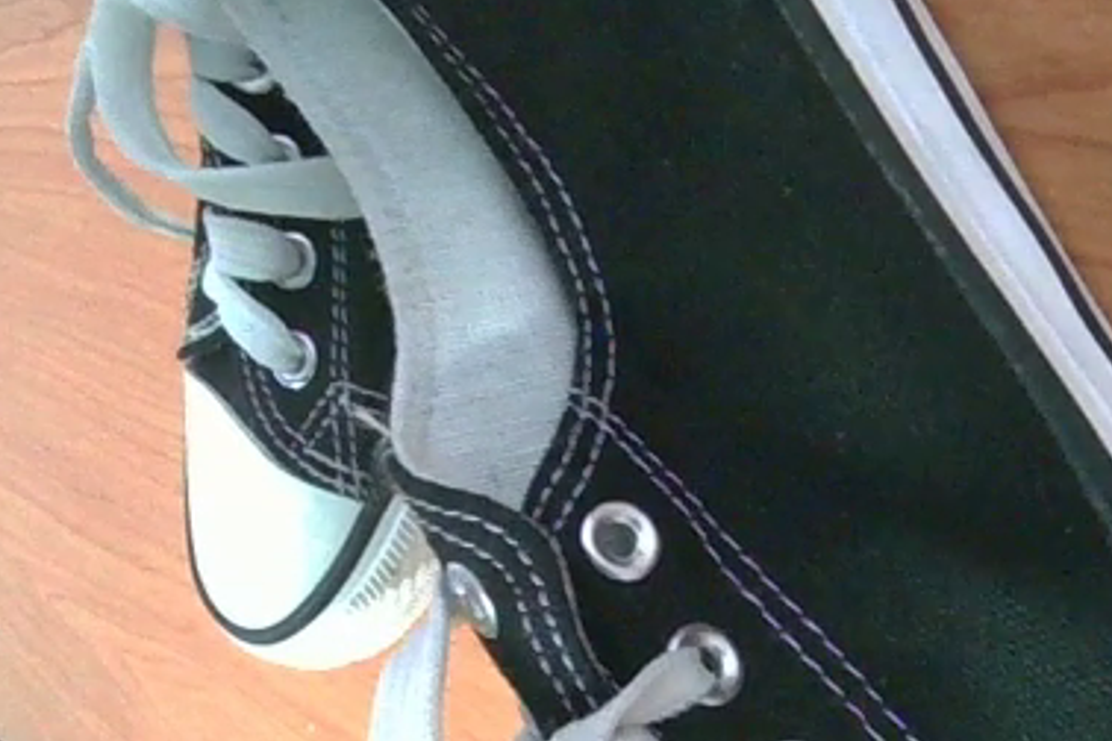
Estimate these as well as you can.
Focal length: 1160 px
Q1. If a vertical crop line were drawn between the shoe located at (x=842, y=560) and the metal eyelet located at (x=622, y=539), which side, left or right, should you keep to retain the metal eyelet?
A1. Left.

Q2. Cutting a strip off one side of this photo to lose the shoe but keep the metal eyelet, which side should I cut, left or right?
A2. Right.

